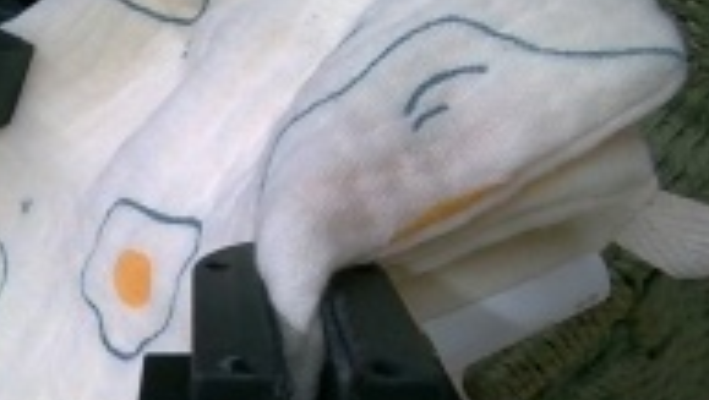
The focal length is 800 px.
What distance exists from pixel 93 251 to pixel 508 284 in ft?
0.274

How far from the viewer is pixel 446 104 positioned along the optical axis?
0.106 m

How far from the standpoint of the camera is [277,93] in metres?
0.142

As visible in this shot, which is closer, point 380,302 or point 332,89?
point 380,302

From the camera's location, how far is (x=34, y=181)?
168mm

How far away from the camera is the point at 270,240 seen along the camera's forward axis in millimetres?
98

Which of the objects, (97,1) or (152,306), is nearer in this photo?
(152,306)

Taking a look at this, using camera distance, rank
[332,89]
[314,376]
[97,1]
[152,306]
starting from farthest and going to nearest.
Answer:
[97,1] → [152,306] → [332,89] → [314,376]

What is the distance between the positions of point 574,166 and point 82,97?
0.108m

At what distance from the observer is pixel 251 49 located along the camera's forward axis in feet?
0.492

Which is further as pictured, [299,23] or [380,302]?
[299,23]

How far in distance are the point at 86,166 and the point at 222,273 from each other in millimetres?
81

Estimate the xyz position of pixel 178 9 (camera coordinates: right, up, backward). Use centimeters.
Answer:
(-3.8, 4.1, -16.8)

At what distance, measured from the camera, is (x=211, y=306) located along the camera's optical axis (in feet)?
0.289

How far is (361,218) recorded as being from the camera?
0.100 meters

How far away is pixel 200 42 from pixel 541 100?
84 millimetres

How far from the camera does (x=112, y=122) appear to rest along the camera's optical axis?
0.168 meters

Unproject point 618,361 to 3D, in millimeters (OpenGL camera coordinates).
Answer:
(71, -45, -235)

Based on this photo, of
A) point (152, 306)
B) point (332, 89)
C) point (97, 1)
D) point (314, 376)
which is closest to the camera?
point (314, 376)

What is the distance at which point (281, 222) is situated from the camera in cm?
9.8

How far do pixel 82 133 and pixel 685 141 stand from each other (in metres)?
0.277

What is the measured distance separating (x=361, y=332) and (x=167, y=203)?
0.250ft

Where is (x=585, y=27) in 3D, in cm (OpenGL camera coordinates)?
(2.8, 2.1, -10.7)
